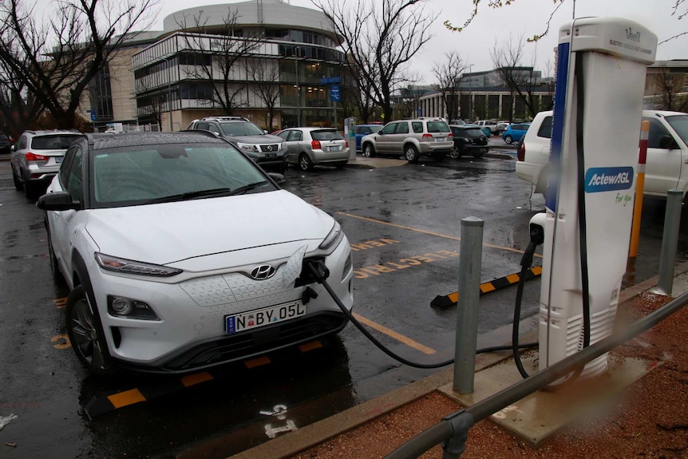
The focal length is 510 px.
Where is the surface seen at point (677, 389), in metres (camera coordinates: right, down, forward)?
(2.18, 1.05, 3.32)

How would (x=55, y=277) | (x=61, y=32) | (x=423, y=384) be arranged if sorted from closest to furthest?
(x=423, y=384)
(x=55, y=277)
(x=61, y=32)

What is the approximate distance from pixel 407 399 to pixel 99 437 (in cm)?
190

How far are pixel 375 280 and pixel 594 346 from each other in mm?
3841

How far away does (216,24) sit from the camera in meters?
72.5

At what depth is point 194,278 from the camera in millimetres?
3141

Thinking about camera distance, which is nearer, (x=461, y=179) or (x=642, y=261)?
(x=642, y=261)

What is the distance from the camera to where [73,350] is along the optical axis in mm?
4238

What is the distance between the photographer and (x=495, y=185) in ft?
47.4

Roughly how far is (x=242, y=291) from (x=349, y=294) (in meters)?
0.96

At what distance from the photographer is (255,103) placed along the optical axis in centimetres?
6431

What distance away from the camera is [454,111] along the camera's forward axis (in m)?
64.4

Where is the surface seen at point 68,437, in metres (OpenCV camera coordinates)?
(-1.67, 1.25, 3.07)

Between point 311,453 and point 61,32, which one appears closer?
point 311,453

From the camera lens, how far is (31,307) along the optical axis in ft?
17.2

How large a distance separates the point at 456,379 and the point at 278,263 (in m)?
1.37

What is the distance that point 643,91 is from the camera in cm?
303

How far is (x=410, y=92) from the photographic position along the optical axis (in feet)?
184

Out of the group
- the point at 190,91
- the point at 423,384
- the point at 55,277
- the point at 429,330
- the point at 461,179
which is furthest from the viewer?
the point at 190,91

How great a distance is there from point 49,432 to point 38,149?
41.2 ft

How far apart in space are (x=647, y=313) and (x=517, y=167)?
5.86 metres

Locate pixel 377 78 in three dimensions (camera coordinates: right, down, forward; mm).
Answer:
(2448, -10888, 36688)

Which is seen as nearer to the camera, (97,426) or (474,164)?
(97,426)
